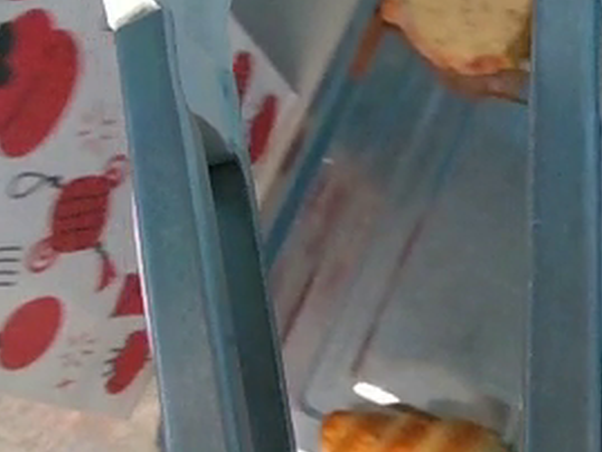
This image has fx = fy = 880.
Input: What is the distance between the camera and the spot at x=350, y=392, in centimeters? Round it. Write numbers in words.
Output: forty-six centimetres
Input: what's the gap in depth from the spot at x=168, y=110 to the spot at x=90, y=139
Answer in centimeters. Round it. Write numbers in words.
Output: thirty centimetres
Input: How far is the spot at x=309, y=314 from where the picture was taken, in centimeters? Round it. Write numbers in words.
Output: forty-eight centimetres
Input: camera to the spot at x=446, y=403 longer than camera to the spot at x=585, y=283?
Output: yes
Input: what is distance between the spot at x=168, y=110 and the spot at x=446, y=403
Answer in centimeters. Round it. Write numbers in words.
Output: thirty-seven centimetres
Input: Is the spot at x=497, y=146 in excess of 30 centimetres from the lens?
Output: yes
